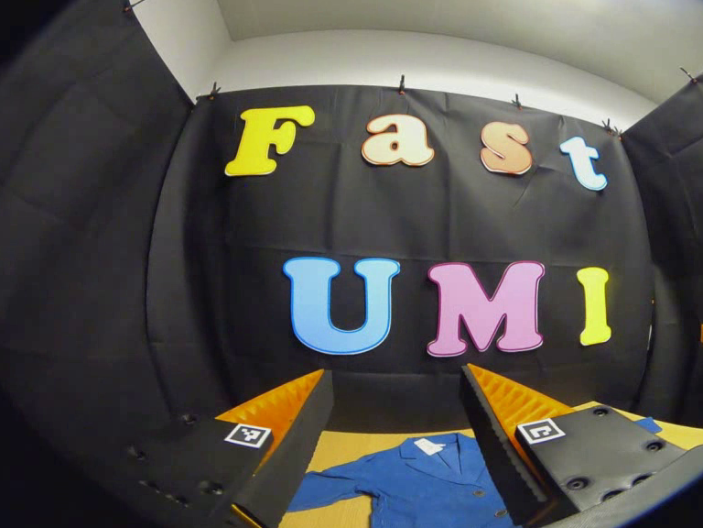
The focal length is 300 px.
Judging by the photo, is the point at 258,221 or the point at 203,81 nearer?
the point at 258,221

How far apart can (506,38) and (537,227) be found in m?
2.20

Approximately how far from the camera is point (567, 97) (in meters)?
1.38

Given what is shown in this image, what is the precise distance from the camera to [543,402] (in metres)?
0.09

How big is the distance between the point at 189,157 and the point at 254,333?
0.73 metres

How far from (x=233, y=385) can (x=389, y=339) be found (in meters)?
0.54

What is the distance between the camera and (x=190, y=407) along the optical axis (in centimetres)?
77.8

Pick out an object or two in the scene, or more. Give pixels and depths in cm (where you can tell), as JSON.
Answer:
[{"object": "small white tag", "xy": [430, 446], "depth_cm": 55.7}, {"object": "blue garment", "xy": [427, 495]}, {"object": "wooden table", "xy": [336, 449], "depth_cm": 68.3}]

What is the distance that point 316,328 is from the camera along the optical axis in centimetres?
81.1

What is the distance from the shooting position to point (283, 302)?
32.59 inches

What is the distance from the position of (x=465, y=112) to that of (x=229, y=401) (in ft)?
4.78

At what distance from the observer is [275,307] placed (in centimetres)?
82.7

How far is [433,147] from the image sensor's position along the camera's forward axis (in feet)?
2.89

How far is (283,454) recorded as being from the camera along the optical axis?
0.252 feet

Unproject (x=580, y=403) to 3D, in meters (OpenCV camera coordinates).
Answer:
(0.761, 0.581, 0.670)

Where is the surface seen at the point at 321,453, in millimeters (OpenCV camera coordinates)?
(-105, 602, 659)

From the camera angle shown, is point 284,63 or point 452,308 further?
point 284,63
